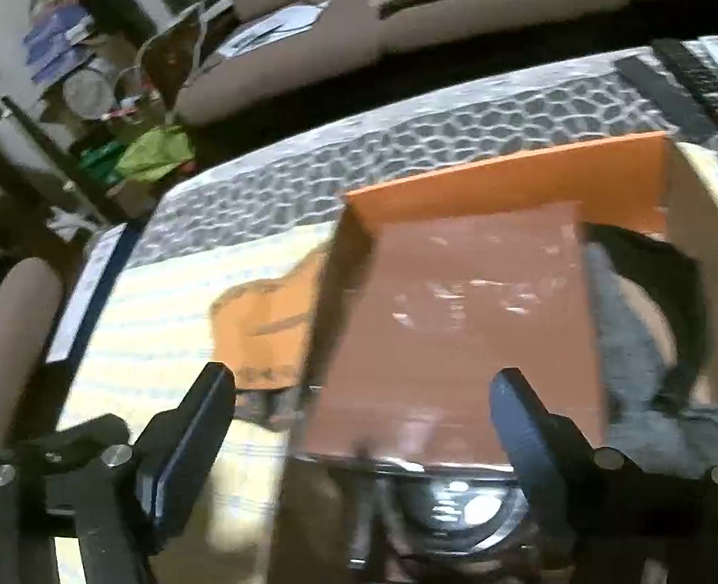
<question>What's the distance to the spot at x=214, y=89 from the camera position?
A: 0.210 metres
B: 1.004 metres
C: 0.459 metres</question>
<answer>B</answer>
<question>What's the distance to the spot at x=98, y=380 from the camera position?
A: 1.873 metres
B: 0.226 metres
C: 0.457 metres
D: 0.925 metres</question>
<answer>C</answer>
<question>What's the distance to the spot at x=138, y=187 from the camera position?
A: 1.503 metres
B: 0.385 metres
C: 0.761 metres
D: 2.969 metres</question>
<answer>A</answer>
